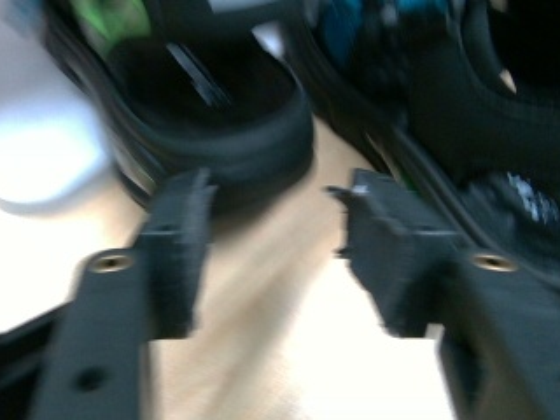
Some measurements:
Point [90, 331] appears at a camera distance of 5.5 cm.
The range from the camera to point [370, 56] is 15.2 cm.
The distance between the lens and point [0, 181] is 13.0 cm.
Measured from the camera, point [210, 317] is 12.8 cm away.
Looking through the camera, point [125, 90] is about 11.8 cm away.
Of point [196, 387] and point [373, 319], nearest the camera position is point [196, 387].
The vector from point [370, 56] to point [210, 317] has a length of 11.6 cm.
